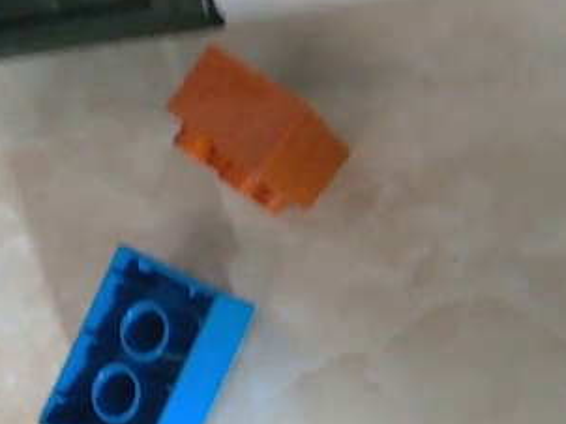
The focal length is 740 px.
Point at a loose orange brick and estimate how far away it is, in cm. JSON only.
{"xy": [259, 134], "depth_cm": 16.1}
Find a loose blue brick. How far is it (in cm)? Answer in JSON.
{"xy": [143, 366], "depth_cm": 17.3}
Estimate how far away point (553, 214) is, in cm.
16.2
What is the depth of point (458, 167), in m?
0.173
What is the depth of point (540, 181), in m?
0.165
